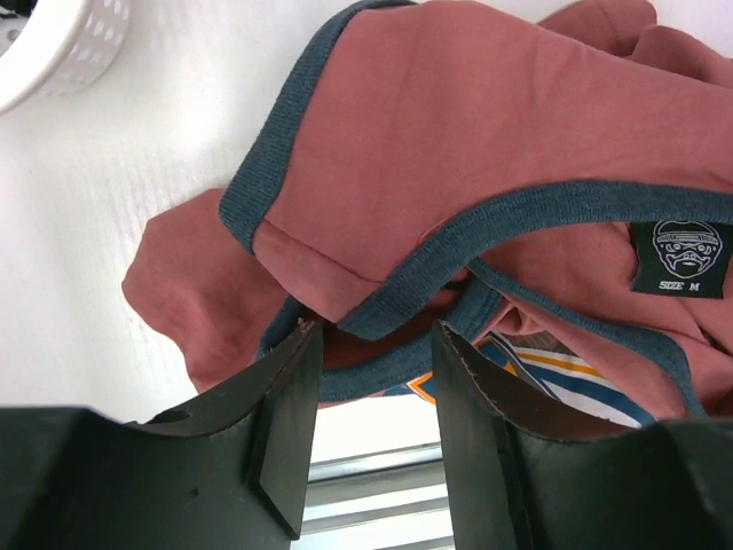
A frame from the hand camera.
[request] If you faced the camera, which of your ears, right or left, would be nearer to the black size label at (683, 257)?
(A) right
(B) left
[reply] B
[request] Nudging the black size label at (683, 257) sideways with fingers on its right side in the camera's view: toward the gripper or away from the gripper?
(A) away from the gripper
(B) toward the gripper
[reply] B
